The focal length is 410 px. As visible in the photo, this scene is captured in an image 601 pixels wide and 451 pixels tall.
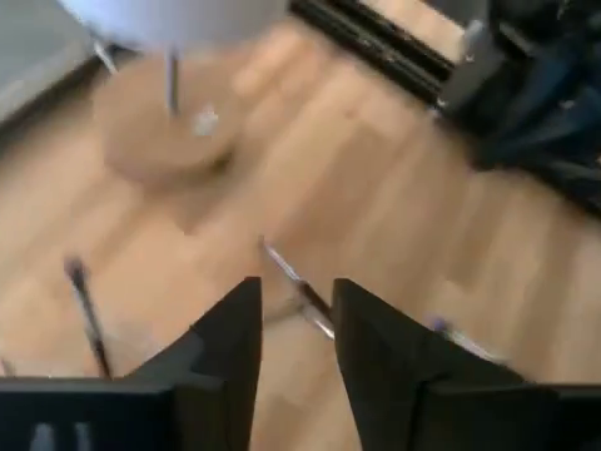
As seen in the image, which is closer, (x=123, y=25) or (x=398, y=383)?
(x=398, y=383)

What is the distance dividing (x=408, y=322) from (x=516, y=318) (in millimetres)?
398

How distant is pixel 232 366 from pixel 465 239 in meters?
0.424

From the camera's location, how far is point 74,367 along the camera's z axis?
0.957ft

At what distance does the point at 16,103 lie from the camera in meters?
0.352

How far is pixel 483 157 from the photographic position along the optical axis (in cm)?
28.8

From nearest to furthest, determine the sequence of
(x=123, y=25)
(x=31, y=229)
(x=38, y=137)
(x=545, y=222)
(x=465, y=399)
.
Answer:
(x=465, y=399), (x=123, y=25), (x=31, y=229), (x=38, y=137), (x=545, y=222)

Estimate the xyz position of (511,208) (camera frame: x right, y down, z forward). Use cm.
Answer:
(23.8, -1.9, 48.0)

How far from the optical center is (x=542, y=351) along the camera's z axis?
0.415m

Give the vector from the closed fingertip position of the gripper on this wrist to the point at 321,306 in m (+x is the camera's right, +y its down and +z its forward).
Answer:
(0.017, 0.053, 0.257)

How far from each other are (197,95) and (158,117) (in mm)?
44

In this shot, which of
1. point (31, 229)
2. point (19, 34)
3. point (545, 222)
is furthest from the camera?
point (545, 222)

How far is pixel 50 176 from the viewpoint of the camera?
34.4 centimetres

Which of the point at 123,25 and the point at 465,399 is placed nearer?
the point at 465,399

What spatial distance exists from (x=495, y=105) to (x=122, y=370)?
0.473 metres

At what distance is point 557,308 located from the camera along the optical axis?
1.445ft

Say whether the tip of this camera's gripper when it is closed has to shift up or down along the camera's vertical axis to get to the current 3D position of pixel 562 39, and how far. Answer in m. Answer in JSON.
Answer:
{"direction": "up", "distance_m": 0.137}

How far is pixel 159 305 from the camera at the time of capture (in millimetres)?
328

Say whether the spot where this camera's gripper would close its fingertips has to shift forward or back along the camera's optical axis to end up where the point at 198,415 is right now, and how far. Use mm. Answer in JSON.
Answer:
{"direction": "back", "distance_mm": 71}

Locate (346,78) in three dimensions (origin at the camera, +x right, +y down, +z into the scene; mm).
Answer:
(53, -176, 492)

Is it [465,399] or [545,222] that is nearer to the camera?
[465,399]

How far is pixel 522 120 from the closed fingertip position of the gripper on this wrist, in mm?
238

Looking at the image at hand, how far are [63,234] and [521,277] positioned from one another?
0.450 metres

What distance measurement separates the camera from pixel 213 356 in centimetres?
6.2

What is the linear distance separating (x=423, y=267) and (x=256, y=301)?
13.87 inches

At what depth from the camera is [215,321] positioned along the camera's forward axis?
76mm

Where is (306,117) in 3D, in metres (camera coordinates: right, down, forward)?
(0.005, -0.119, 0.450)
